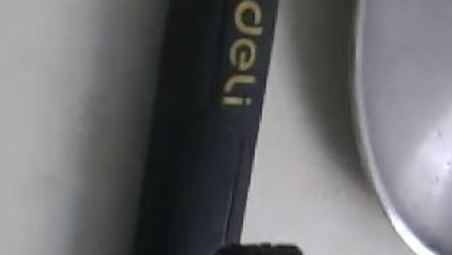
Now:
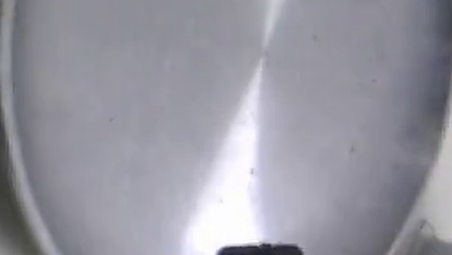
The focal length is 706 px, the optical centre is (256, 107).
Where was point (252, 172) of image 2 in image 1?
out of view
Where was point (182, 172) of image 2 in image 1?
[442, 104]
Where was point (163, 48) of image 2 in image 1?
out of view
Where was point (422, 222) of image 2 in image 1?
out of view
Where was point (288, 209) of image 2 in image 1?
out of view
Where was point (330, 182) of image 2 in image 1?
out of view
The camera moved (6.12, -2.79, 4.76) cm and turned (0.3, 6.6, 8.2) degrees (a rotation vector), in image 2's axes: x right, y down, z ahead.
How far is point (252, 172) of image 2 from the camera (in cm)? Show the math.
Match in image 1: out of view, so can't triangulate
Depth ≈ 24.4 cm
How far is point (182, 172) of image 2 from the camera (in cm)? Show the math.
Match in image 1: (442, 104)
Lens distortion: small
With the camera's turn undone = (442, 104) rotated by (-0.3, -6.6, -8.2) degrees = (355, 88)
Disparity in x = 355 − 182 = 173 px
Pixels from centre = 355 − 256 = 99 px
Depth = (focal length × move right − pixels from centre × move ahead) / disparity = (706 × 6.12 − 99 × 4.76) / 173 = (4320.72 − 471.24) / 173 = 3849.48 / 173 = 22.3 cm
